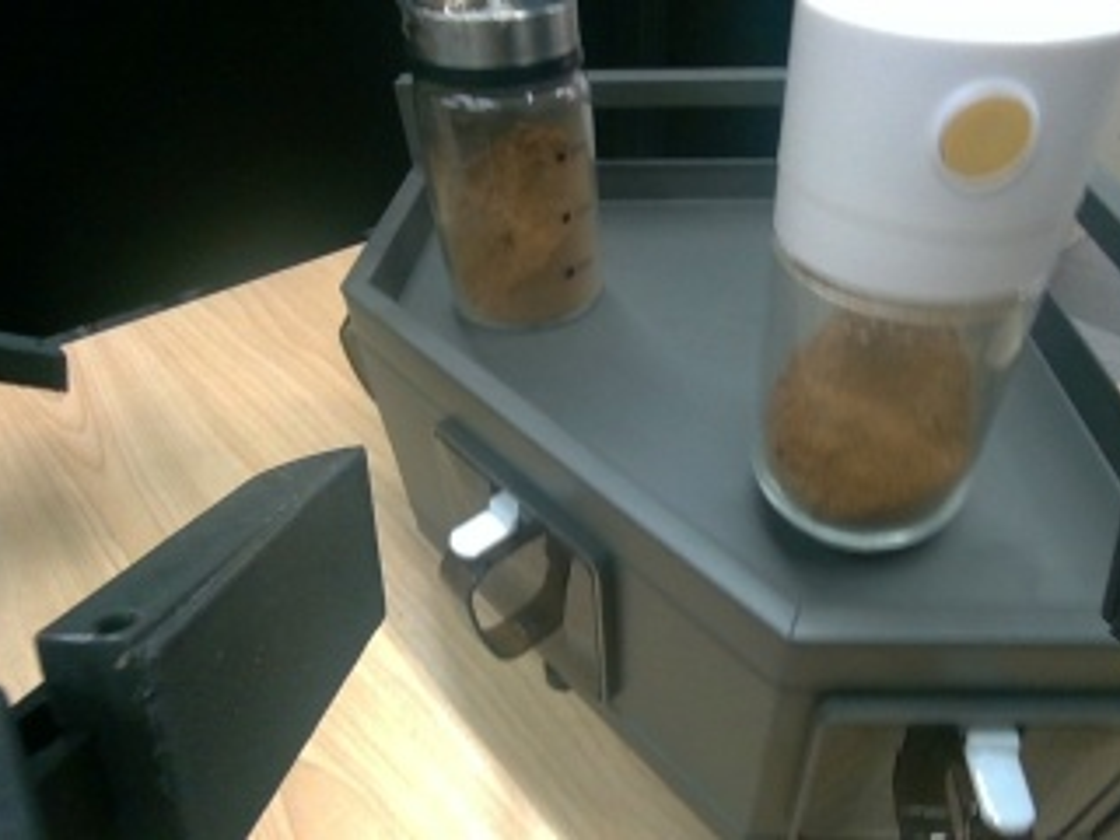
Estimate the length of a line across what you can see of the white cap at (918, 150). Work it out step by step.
Actual size: about 5.4 cm
Edges: (782, 150), (1090, 150)
Apparent size = 1090 - 782 = 308 px
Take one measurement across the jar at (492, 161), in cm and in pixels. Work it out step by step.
Actual size: about 5.5 cm
Edges: (424, 169), (591, 150)
Apparent size = sqrt((591 - 424)^2 + (169 - 150)^2) = 168 px
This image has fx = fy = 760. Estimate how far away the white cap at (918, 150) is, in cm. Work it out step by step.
Distance = focal length * actual size / apparent size = 760 * 5.4 / 308 = 13.3 cm
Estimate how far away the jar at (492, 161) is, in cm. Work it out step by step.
Distance = focal length * actual size / apparent size = 760 * 5.5 / 168 = 24.9 cm
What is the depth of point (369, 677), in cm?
29.3
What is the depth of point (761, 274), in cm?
31.0
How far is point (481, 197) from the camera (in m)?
0.249
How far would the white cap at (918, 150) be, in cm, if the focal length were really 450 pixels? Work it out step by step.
Distance = focal length * actual size / apparent size = 450 * 5.4 / 308 = 7.9 cm
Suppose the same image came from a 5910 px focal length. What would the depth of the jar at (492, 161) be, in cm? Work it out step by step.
Distance = focal length * actual size / apparent size = 5910 * 5.5 / 168 = 193.5 cm
